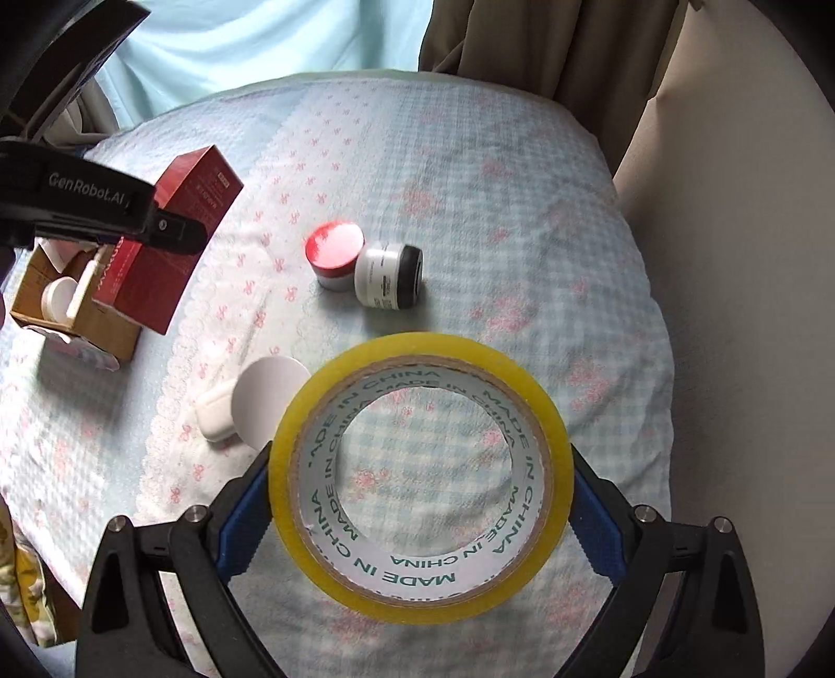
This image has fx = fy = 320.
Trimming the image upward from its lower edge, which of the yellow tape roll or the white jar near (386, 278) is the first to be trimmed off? the yellow tape roll
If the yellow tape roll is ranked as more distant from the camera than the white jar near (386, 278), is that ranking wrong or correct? wrong
